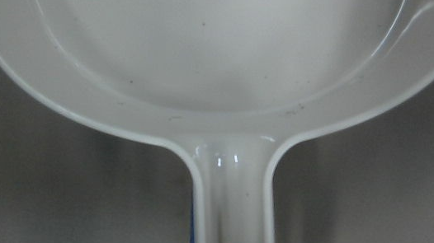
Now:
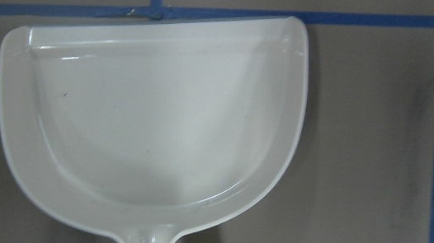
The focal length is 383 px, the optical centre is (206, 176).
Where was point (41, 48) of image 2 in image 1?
out of view
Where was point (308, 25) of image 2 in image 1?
out of view
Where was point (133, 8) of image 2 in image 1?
out of view
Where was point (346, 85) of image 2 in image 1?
out of view
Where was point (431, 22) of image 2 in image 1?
out of view
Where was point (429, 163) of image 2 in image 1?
out of view
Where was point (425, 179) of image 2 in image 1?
out of view
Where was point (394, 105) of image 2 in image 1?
out of view
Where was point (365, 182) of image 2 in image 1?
out of view
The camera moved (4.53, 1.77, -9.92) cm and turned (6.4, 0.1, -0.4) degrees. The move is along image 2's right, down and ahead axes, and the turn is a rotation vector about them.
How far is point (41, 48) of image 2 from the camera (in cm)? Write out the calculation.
Same point in image 1: out of view, so can't triangulate
Estimated depth ≈ 31.2 cm
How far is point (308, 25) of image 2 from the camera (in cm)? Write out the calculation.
Same point in image 1: out of view, so can't triangulate
Estimated depth ≈ 31.5 cm
